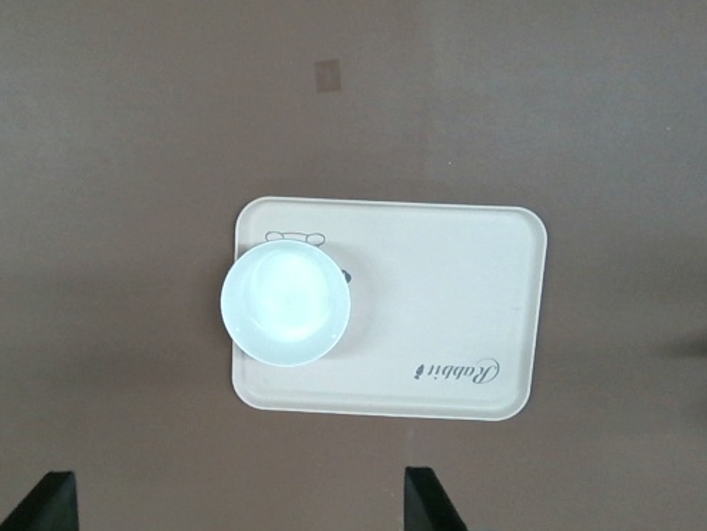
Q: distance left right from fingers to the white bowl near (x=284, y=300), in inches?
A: Right: 0.6 inches.
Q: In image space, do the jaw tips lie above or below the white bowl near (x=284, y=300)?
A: Below.
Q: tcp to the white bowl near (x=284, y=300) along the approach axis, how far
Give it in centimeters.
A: 38.2 centimeters.
